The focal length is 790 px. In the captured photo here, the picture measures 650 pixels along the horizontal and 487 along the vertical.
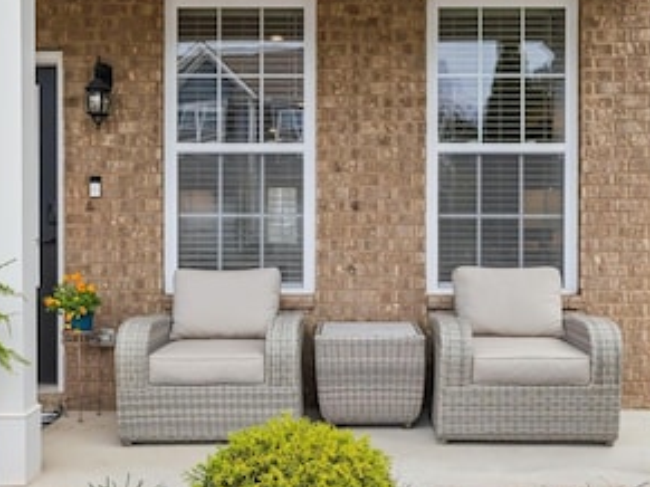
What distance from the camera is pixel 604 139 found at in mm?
4836

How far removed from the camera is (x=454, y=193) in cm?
495

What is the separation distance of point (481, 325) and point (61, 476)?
7.83 ft

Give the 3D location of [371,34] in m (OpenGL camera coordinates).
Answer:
(0.29, 1.29, -4.85)

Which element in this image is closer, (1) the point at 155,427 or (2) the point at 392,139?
(1) the point at 155,427

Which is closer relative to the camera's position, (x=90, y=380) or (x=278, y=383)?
(x=278, y=383)

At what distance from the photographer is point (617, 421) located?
4.02 m

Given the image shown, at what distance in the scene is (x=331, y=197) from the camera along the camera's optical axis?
4.90 m

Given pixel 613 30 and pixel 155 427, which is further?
pixel 613 30

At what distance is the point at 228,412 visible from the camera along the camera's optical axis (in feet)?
13.4

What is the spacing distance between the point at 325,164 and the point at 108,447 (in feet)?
6.82

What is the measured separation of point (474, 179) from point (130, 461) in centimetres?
263

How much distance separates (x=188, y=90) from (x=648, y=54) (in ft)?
9.39

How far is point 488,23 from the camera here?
494cm

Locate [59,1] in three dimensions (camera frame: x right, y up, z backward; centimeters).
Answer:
(-163, 149, -486)

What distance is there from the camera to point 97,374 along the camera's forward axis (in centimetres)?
491

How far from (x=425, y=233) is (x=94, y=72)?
2253mm

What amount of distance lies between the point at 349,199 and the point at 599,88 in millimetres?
1690

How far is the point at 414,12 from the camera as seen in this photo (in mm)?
4847

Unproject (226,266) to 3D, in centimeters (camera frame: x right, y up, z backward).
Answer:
(-62, -15, -501)

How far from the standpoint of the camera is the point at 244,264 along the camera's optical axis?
5007 mm
